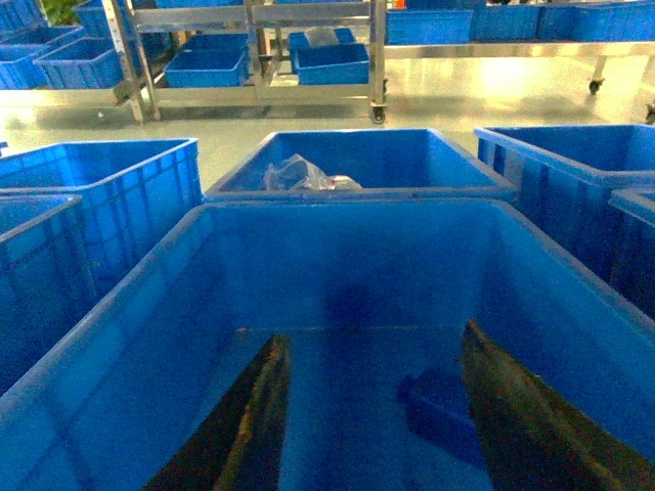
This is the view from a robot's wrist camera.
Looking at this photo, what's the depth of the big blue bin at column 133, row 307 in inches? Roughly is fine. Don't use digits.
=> Eleven inches
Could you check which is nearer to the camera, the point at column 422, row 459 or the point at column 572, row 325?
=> The point at column 572, row 325
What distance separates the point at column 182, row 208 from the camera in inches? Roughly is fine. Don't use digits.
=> Thirty-one inches
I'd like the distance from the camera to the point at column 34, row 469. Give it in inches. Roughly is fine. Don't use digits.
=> Seven inches
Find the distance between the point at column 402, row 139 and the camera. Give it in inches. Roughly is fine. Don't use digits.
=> Thirty-four inches
